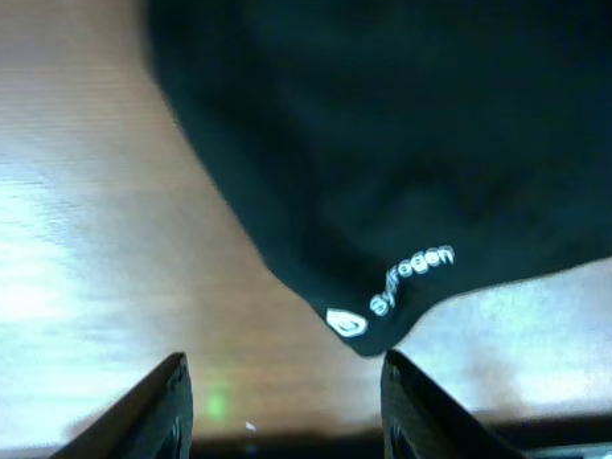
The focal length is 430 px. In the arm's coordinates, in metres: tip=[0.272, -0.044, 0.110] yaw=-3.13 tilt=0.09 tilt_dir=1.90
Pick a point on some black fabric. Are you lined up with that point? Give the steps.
Black fabric: pixel (463, 121)
Where the gripper would land: (282, 161)
Gap right in the picture ≈ 0.080 m
Gap up in the picture ≈ 0.019 m
Picture right, in the arm's axes = (cos(yaw), sin(yaw)) = (cos(-3.13), sin(-3.13)) = (-1.000, -0.012)
Picture up, in the arm's axes = (-sin(yaw), cos(yaw)) = (0.012, -1.000)
Move = gap right × picture right + gap up × picture up = 0.080 × (-1.000, -0.012) + 0.019 × (0.012, -1.000) = (-0.080, -0.020) m
Goal = tip + move = (0.272, -0.044) + (-0.080, -0.020) = (0.192, -0.064) m
Length of the move = √((-0.080)² + (-0.020)²) = 0.082 m
Lined up (within 0.02 m)? 0.082 ≥ 0.02, so no
